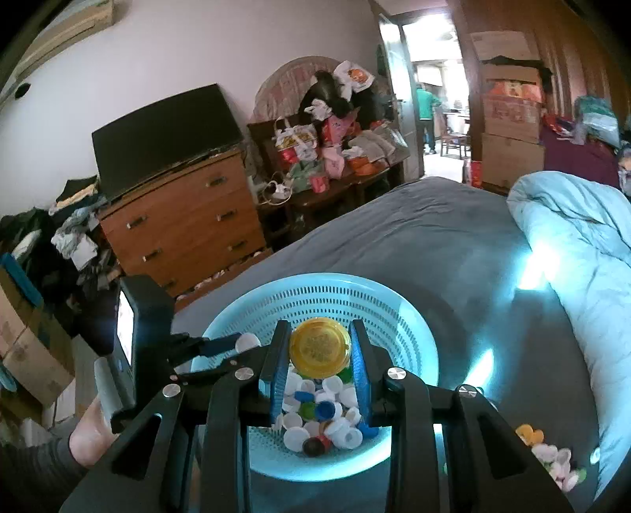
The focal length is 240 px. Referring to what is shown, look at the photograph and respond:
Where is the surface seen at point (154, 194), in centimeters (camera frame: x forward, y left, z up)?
(88.9, 72.0, 28.7)

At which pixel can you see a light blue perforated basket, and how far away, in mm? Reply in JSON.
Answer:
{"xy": [414, 327], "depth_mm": 320}

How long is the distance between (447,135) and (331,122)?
3483mm

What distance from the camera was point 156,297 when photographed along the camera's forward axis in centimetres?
13.5

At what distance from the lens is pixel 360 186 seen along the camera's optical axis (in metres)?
1.572

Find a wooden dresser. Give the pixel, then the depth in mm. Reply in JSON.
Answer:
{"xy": [184, 228], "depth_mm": 1042}

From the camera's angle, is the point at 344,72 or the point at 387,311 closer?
the point at 387,311

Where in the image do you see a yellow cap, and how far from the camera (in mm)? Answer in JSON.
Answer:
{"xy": [320, 347], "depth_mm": 113}

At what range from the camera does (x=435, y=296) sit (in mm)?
490

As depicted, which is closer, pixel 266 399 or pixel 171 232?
pixel 266 399

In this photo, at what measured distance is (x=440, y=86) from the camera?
134.22 inches

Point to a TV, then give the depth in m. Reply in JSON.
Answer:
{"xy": [165, 133], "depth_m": 1.010}

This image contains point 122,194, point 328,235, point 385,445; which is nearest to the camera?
point 385,445

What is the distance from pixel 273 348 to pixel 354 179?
1.610 metres

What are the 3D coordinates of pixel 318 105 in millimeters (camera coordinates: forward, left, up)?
(1470, -19, 1063)

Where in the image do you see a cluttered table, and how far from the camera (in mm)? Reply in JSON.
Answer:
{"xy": [326, 157], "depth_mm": 1573}

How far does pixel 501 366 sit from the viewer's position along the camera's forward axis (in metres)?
0.309

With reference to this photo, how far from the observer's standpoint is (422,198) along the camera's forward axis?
918 mm

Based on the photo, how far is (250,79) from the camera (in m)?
1.292

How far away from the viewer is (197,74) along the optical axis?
1073 mm

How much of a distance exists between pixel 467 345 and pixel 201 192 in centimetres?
116.9

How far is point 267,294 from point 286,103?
62.72 inches
